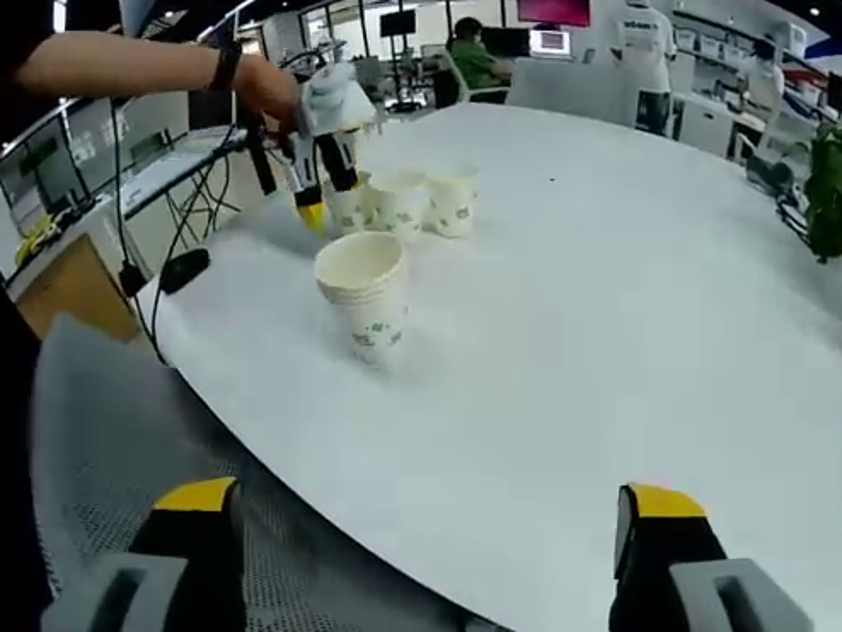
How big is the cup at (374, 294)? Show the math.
Physical size ≈ 10.0 cm
Edge pixels: (346, 237), (398, 341)
Apparent size = sqrt((398 - 346)^2 + (341 - 237)^2) = 116 px
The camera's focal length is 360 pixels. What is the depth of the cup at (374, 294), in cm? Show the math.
Depth = focal length * physical size / apparent size = 360 * 10.0 / 116 = 31.0 cm
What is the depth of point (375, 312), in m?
0.28
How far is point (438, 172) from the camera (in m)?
0.43
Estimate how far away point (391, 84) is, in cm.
446.5
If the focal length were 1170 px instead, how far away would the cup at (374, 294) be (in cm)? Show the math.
Depth = focal length * physical size / apparent size = 1170 * 10.0 / 116 = 100.9 cm
